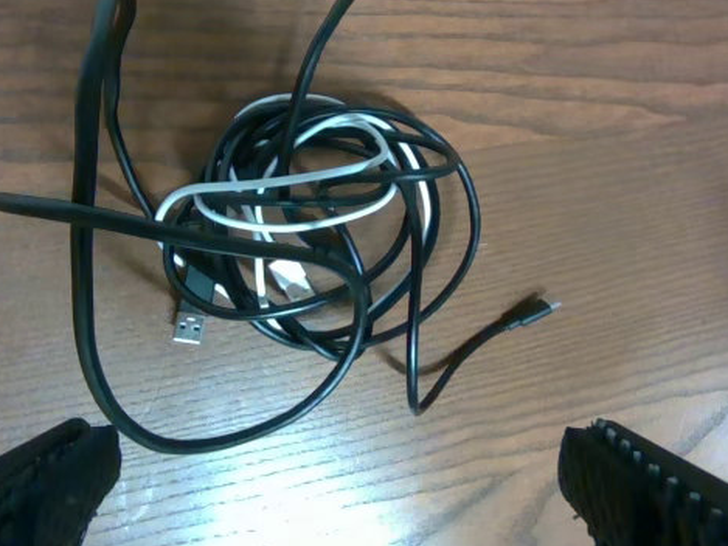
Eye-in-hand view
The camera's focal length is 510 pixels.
Q: Camera distance of the spot at pixel (64, 416)? I need it in cm. Use a full sentence.
A: The distance between the lens and the spot at pixel (64, 416) is 21.1 cm.
Q: Camera distance of the spot at pixel (474, 172)? I need it in cm. Use a full sentence.
A: The distance between the lens and the spot at pixel (474, 172) is 27.7 cm.
Q: Camera distance of the spot at pixel (278, 103)? I need it in cm. Use a full sentence.
A: The distance between the lens and the spot at pixel (278, 103) is 23.2 cm.
Q: Camera distance of the spot at pixel (160, 112)? I need it in cm. Use a full sentence.
A: The distance between the lens and the spot at pixel (160, 112) is 22.4 cm.
Q: Camera distance of the spot at pixel (337, 132)? I need it in cm. Use a full sentence.
A: The distance between the lens and the spot at pixel (337, 132) is 23.6 cm.
Q: Camera distance of the spot at pixel (345, 78)? I need it in cm. Use a full sentence.
A: The distance between the lens and the spot at pixel (345, 78) is 25.3 cm.
